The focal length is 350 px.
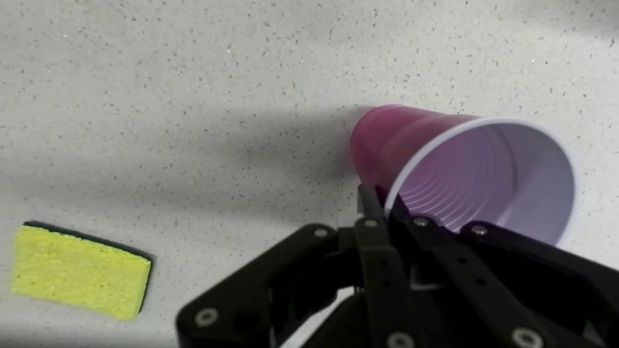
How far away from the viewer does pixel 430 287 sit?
0.325 feet

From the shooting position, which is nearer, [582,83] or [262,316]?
[262,316]

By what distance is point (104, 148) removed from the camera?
28.4 centimetres

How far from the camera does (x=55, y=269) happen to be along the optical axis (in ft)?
1.022

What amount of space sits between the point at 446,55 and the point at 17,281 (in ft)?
1.334

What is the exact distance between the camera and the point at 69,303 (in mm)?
326

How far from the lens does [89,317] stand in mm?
354

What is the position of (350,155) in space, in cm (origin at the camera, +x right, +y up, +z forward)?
(3.0, 1.4, 27.7)

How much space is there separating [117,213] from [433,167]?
26.3cm

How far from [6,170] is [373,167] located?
0.984ft

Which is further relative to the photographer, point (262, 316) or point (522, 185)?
point (522, 185)

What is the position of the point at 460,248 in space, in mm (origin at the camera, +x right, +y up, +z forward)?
(43, -22, 104)

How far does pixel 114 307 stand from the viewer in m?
0.326

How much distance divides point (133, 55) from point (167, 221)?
0.460 feet

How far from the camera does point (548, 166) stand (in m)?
0.172

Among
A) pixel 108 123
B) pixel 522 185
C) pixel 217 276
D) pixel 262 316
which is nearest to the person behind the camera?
pixel 262 316

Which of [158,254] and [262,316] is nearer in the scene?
[262,316]

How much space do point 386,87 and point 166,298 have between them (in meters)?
0.285

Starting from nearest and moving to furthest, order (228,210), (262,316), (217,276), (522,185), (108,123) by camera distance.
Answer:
1. (262,316)
2. (522,185)
3. (108,123)
4. (228,210)
5. (217,276)

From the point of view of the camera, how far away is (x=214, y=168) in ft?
0.966

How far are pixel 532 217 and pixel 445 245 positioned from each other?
0.108 meters

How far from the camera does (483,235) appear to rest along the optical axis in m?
0.117

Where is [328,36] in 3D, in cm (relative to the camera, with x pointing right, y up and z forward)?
(1.2, 9.8, 25.2)
